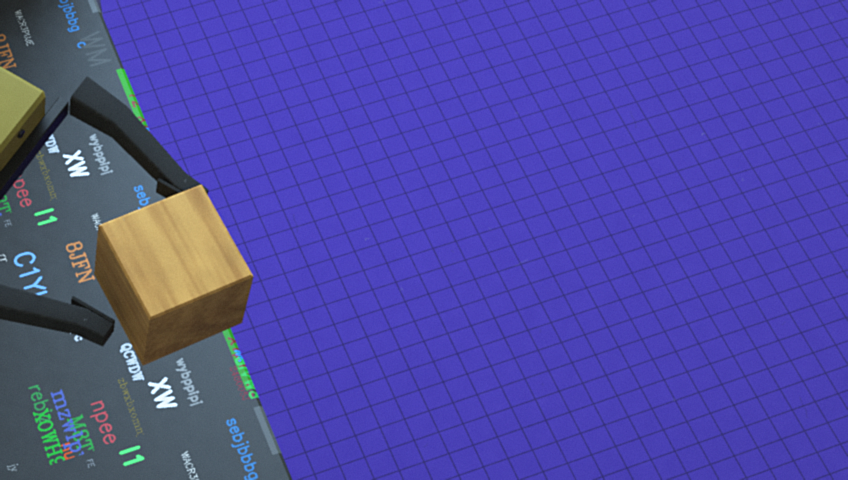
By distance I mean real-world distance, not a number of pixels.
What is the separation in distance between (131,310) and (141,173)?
1.015ft

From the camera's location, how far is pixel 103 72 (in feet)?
4.360

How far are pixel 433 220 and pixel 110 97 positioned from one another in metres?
1.045

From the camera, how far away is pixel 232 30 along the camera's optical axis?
2.210m

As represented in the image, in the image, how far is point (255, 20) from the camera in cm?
221.9

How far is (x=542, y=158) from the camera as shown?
2112 mm

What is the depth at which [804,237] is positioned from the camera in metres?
2.058

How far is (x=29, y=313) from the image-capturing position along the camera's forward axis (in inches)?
38.22

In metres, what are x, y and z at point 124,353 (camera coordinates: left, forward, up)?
(0.181, 1.200, -0.069)

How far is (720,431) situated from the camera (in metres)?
1.921

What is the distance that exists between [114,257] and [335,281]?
41.14 inches

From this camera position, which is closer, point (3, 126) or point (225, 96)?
point (3, 126)

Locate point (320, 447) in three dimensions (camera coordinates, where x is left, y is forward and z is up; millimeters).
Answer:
(99, 1902, -199)

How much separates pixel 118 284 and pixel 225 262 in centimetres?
5.5

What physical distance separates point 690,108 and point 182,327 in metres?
1.251

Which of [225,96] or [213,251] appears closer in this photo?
[213,251]

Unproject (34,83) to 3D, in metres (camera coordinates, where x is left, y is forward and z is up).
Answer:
(0.259, 1.322, 0.104)

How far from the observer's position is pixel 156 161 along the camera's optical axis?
102.2cm

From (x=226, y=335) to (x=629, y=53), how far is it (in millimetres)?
1084

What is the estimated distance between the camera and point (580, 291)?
2013 mm
